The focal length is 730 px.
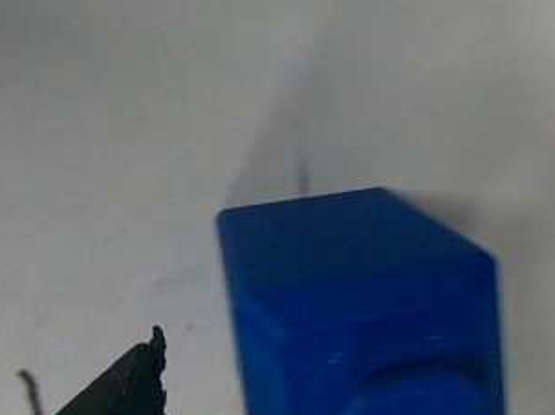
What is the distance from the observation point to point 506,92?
0.613 ft

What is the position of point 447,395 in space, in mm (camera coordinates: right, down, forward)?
(25, 28, 106)

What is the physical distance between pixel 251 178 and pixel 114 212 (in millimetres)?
33

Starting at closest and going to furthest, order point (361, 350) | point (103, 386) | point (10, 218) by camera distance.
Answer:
point (103, 386)
point (361, 350)
point (10, 218)

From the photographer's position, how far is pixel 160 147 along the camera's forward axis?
17.6cm

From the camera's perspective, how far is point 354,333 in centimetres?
11.4

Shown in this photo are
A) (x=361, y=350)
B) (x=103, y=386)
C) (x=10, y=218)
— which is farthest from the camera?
(x=10, y=218)

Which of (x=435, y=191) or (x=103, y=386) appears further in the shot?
(x=435, y=191)

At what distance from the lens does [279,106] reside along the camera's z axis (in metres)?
0.178

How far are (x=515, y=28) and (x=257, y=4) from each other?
0.222ft

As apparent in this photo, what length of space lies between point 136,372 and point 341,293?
0.037 m

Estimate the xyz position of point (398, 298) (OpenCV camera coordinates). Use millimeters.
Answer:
(20, 15, 117)

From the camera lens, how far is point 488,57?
184 millimetres

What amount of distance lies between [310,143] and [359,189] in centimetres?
1.8

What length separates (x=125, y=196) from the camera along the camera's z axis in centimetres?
17.7

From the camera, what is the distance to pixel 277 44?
17.5cm

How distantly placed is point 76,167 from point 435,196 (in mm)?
89

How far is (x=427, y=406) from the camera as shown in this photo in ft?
0.347

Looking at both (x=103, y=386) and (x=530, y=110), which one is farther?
(x=530, y=110)

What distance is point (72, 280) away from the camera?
0.589 feet

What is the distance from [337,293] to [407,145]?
3.04 inches

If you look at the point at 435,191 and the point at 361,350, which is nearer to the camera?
the point at 361,350

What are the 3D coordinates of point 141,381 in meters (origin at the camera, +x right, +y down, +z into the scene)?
(-0.017, 0.022, 0.097)
